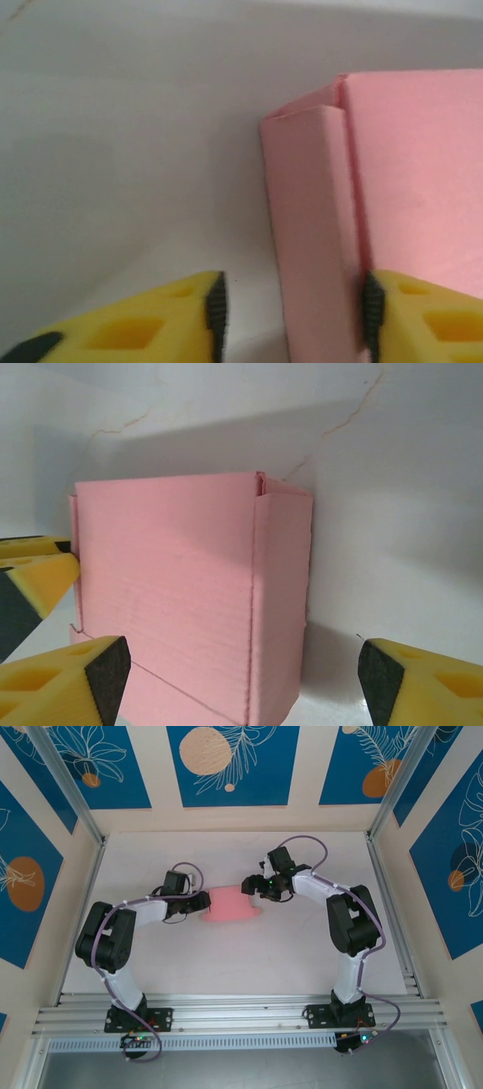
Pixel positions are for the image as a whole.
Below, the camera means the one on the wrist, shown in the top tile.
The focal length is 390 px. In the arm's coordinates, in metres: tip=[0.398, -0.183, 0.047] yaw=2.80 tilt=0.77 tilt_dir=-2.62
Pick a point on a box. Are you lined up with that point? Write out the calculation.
Box: at (466, 205)
Where the gripper would land, going straight down: (242, 268)
Offset right in the picture ≈ 0.050 m
Offset up in the picture ≈ 0.019 m
Picture right, in the arm's axes = (cos(yaw), sin(yaw)) = (cos(2.80), sin(2.80)) = (-0.942, 0.335)
Picture up, in the arm's axes = (-sin(yaw), cos(yaw)) = (-0.335, -0.942)
Move = offset right × picture right + offset up × picture up = 0.050 × (-0.942, 0.335) + 0.019 × (-0.335, -0.942) = (-0.053, -0.001) m
New position = tip + move = (0.398, -0.183) + (-0.053, -0.001) = (0.345, -0.184) m
Length of the move = √((-0.053)² + (-0.001)²) = 0.053 m
Lined up (within 0.02 m)? 0.053 ≥ 0.02, so no
